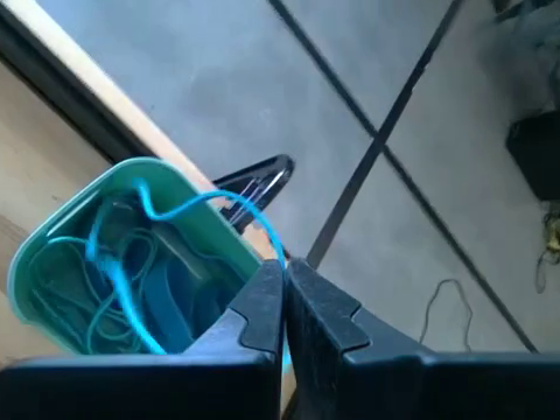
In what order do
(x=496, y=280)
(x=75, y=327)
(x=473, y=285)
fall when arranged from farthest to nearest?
(x=496, y=280) > (x=473, y=285) > (x=75, y=327)

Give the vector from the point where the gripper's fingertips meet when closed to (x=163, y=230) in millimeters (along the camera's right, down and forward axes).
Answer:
(-74, -6, 119)

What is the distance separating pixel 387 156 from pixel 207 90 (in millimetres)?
1001

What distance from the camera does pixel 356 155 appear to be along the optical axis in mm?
1755

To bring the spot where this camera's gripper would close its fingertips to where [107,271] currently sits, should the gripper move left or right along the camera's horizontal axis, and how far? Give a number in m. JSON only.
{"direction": "left", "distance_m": 0.099}

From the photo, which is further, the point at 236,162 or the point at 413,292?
the point at 413,292

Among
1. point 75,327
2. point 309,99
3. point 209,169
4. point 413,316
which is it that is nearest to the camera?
point 75,327

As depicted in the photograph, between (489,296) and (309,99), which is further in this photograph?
(489,296)

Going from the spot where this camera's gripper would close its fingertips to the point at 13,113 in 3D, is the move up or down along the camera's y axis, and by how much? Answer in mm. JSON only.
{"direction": "up", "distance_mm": 75}

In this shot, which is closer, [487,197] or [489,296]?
[489,296]

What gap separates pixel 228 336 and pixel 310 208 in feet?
4.849

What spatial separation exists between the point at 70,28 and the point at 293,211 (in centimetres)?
94.5

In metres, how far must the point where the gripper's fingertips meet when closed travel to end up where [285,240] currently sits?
1.319

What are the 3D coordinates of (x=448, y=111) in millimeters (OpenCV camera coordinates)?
(1017, -599, 2375)

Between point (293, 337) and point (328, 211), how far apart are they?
151.8 centimetres

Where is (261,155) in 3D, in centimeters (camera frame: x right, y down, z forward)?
(-7.0, -20.2, 141.2)

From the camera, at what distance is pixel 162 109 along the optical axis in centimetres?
119.0

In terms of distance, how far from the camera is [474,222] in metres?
2.367

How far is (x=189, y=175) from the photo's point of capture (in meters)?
0.265

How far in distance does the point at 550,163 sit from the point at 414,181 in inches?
55.01

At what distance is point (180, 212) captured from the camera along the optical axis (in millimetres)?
218

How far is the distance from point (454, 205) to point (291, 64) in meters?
1.296

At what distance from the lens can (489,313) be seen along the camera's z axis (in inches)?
91.54

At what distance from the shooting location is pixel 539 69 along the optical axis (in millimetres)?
3119

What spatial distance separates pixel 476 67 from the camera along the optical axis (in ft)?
8.906

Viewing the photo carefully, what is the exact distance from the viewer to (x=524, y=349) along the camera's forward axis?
2.528 meters

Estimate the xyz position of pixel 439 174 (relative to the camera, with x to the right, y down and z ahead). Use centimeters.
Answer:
(88.5, -19.9, 218.9)
